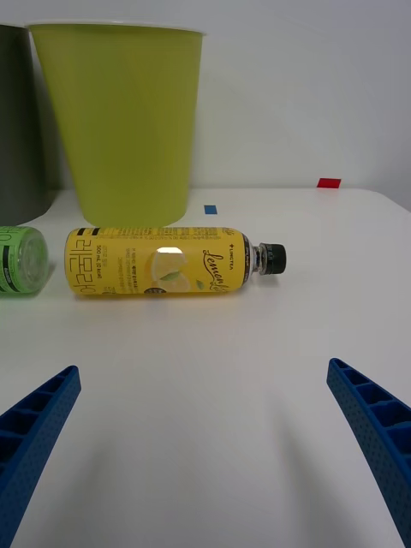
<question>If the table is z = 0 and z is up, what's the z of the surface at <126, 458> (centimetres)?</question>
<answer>about 0.0 cm</answer>
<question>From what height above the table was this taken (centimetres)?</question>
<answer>about 20.2 cm</answer>
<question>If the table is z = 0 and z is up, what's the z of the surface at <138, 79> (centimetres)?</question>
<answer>about 18.1 cm</answer>
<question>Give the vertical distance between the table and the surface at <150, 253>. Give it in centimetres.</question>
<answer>about 5.4 cm</answer>
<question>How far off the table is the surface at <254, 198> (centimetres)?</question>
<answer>about 0.0 cm</answer>
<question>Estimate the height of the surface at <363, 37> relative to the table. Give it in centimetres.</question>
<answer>about 23.8 cm</answer>
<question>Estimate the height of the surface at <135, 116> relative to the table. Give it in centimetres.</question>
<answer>about 14.5 cm</answer>
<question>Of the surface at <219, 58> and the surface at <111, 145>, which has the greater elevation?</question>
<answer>the surface at <219, 58></answer>
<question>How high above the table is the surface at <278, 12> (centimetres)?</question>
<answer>about 26.3 cm</answer>
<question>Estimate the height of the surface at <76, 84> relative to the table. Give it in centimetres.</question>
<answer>about 17.5 cm</answer>
